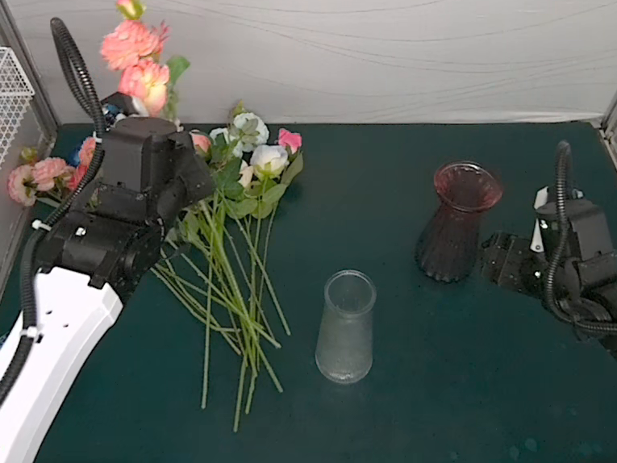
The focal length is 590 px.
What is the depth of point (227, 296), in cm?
95.9
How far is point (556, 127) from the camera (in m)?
1.258
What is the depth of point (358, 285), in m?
0.784
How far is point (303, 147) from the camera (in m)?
1.188
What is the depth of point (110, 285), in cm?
48.6
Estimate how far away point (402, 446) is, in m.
0.832
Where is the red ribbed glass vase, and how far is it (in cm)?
(450, 256), 95.0 cm
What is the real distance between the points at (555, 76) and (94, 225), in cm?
98.6
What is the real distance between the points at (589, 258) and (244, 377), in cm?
52.8
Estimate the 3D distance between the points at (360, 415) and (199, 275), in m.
0.337
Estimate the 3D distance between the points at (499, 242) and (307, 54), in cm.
56.6
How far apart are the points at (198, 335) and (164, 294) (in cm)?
10.8
